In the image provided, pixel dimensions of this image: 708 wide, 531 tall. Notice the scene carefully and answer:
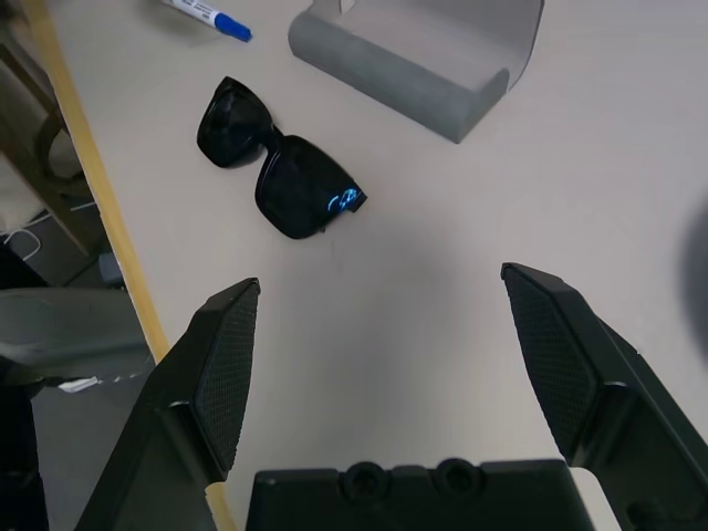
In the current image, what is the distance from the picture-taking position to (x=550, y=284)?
107 mm

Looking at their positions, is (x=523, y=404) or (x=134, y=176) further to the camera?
(x=134, y=176)

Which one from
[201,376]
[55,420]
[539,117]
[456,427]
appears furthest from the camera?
[55,420]

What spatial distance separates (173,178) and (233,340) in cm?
23.6

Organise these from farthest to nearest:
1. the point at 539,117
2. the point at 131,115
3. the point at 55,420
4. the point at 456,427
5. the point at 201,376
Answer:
the point at 55,420
the point at 131,115
the point at 539,117
the point at 456,427
the point at 201,376

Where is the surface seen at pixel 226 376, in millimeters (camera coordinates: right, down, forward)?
(-27, 25, 97)

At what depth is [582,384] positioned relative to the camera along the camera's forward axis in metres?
0.084

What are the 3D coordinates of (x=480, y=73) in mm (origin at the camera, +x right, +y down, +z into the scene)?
(96, -138, 312)

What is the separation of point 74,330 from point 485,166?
1.230 feet

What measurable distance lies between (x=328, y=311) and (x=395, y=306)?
3.8cm

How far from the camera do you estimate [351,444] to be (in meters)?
0.213

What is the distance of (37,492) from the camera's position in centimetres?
31.2

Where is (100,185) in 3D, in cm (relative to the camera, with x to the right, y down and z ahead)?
(-17.8, -5.7, 31.0)

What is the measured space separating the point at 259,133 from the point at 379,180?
8.8 centimetres

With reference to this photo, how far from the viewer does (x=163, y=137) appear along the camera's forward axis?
0.324m

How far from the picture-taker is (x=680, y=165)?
0.261 meters

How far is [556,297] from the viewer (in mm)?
100

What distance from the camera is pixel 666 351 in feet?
0.702

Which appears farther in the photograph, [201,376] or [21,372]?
[21,372]

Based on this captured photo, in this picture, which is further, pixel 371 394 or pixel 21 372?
pixel 21 372

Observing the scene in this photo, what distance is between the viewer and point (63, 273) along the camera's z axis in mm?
1199

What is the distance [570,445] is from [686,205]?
23.1 cm

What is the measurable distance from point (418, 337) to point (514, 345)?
0.162 ft
